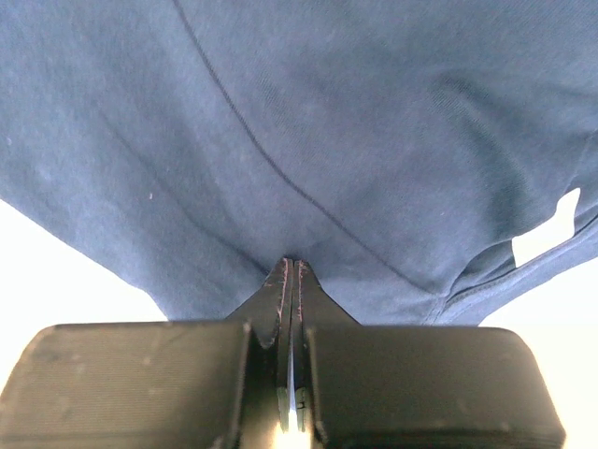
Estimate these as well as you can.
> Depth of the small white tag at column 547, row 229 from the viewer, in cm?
13.8 centimetres
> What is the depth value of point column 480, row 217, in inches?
5.3 inches
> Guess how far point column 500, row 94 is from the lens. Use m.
0.112 metres
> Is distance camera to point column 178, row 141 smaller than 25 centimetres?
Yes
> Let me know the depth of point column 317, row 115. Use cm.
11.5 centimetres
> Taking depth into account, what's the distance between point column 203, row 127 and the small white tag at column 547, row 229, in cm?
13.1 centimetres
